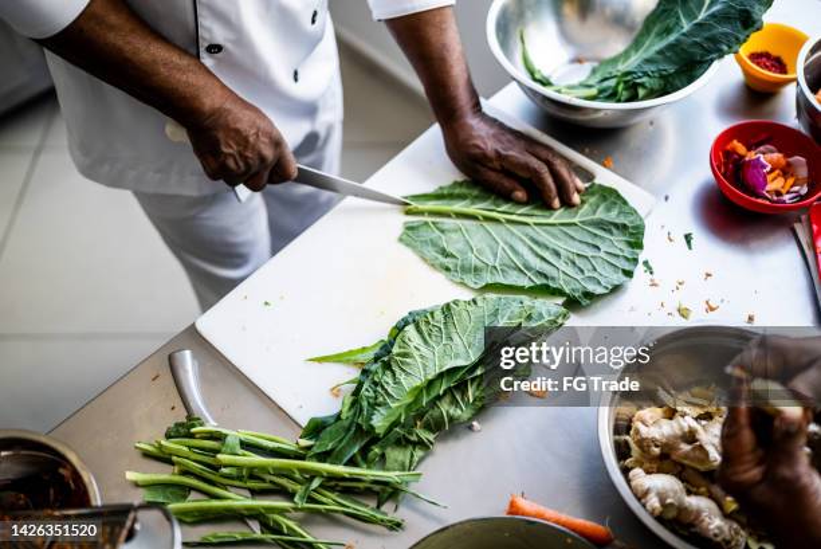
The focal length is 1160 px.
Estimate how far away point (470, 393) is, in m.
1.180
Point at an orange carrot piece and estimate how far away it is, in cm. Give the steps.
Location: (560, 520)
Opposite edges: (510, 502), (613, 538)
Apparent span = √((613 - 510)² + (538 - 502)²) = 109 px
True span ≈ 10.5 cm
Depth = focal length × true span / apparent span = 1160 × 10.5 / 109 = 111.7 cm
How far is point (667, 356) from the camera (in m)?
1.168
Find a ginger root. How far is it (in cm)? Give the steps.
Location: (678, 438)
Opposite edges: (633, 426), (719, 448)
Apparent span = √((719 - 633)² + (448 - 426)²) = 89 px
True span ≈ 8.5 cm
Depth = focal length × true span / apparent span = 1160 × 8.5 / 89 = 110.8 cm
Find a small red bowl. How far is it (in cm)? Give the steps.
Location: (784, 145)
Opposite edges: (710, 149), (820, 173)
Apparent span = √((820 - 710)² + (173 - 149)²) = 113 px
True span ≈ 12.9 cm
Depth = focal length × true span / apparent span = 1160 × 12.9 / 113 = 132.4 cm
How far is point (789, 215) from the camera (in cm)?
130.5
